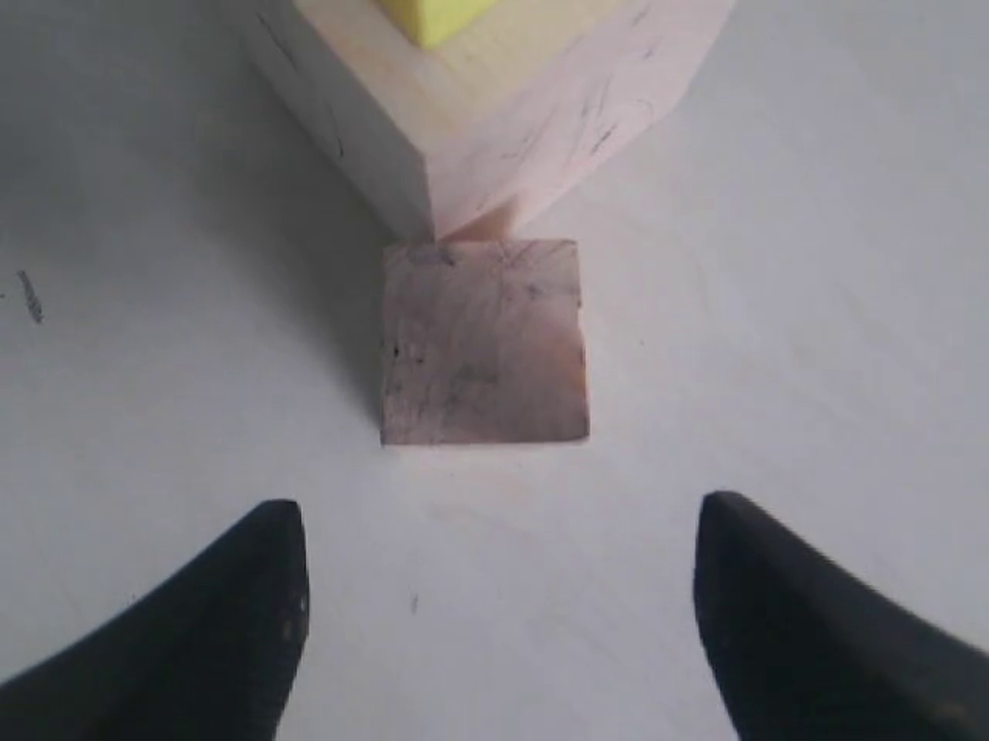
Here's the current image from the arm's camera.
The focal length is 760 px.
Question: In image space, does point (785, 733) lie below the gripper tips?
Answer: yes

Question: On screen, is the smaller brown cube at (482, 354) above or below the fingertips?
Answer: above

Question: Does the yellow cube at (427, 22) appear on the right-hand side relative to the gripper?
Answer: no

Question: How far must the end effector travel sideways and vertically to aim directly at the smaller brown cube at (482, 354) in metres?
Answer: left: 0.003; up: 0.022

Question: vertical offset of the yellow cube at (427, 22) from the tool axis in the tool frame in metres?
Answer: up: 0.078

